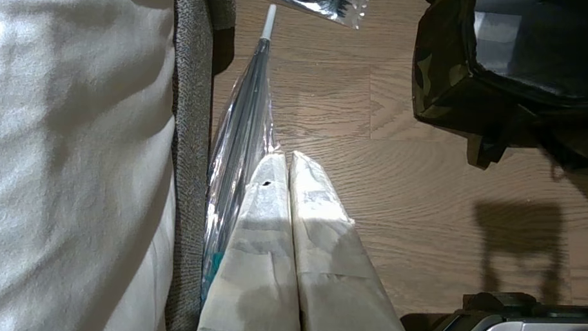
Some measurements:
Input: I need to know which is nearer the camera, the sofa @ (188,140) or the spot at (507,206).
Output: I'd say the sofa @ (188,140).
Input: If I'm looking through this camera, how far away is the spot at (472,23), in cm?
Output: It's 59.6 cm away.
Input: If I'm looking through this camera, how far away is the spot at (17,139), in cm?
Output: Close to 13.9 cm.
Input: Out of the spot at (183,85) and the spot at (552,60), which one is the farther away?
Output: The spot at (552,60) is further.
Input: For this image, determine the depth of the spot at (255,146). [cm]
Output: Roughly 67.7 cm from the viewpoint.
